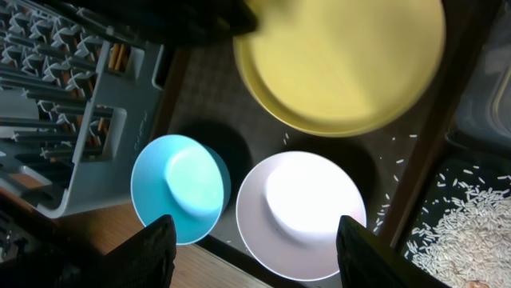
The z-distance from the camera to the bowl at [299, 192] is 10.7 inches.
Centering the tool tip on the bowl at [299, 192] calls for a sideways translation of 1.9 inches to the right.
